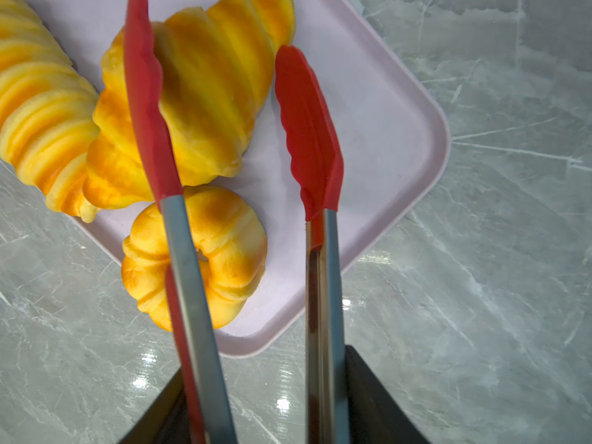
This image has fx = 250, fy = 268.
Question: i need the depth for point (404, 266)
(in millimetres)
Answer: roughly 193 mm

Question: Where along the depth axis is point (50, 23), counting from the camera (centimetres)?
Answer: roughly 15.2 cm

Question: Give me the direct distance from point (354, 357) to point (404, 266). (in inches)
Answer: roughly 4.8 in

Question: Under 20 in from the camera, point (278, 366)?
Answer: yes

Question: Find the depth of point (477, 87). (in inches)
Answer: roughly 6.8 in

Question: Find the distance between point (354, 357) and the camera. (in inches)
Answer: roughly 3.5 in

